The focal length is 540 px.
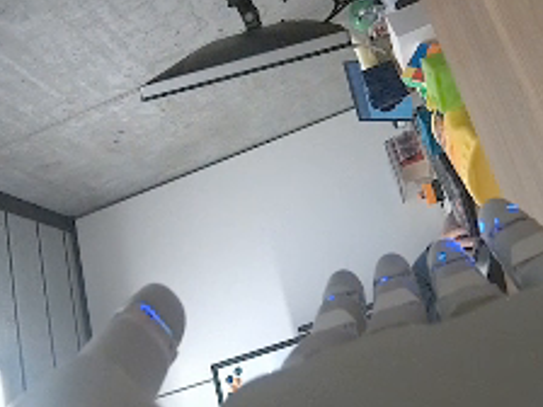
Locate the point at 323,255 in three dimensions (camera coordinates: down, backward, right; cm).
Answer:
(20.7, -234.9, 22.4)

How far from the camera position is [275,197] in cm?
244.3

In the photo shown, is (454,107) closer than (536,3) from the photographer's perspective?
No

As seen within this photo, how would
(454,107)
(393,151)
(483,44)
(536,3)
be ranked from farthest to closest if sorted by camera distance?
1. (393,151)
2. (454,107)
3. (483,44)
4. (536,3)

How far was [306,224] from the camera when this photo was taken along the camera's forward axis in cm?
239.1

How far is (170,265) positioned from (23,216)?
0.661 meters

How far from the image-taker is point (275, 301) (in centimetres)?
234.2

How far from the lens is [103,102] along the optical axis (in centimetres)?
184.6

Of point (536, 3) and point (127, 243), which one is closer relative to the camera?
point (536, 3)

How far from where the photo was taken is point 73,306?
7.916 feet

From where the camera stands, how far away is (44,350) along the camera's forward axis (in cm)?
216.7

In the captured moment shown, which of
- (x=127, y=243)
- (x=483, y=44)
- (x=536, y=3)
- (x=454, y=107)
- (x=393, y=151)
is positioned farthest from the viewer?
(x=127, y=243)

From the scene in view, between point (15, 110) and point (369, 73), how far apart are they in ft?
3.929

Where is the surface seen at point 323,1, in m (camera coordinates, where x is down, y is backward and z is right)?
(-0.589, -1.690, 0.163)

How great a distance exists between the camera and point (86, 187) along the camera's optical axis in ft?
7.845

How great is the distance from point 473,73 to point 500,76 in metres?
0.070

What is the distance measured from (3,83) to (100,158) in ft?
2.012

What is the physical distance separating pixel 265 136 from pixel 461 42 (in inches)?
79.15

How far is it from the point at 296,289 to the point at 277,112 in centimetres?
70.6

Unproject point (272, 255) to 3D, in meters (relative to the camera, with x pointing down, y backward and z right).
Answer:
(0.211, -2.389, 0.002)

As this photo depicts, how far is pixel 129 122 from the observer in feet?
6.608

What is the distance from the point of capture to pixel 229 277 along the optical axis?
2.403m
